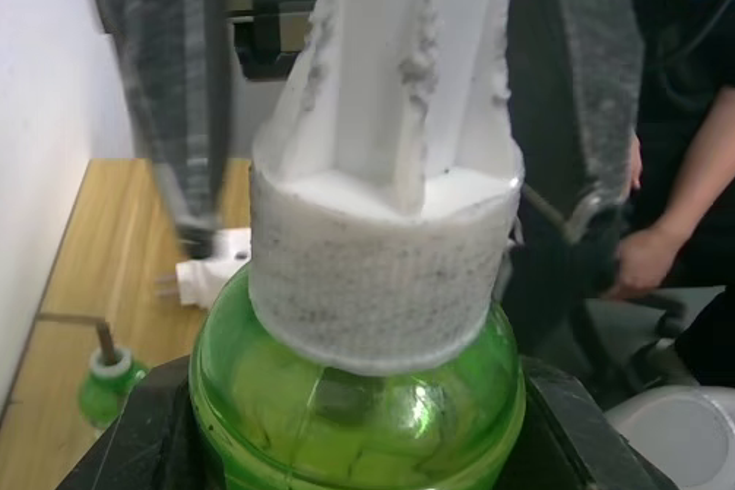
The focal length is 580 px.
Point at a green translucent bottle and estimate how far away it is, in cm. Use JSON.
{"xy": [352, 479], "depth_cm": 6.0}
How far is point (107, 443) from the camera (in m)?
0.066
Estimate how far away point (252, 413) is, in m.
0.063
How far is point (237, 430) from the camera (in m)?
0.065
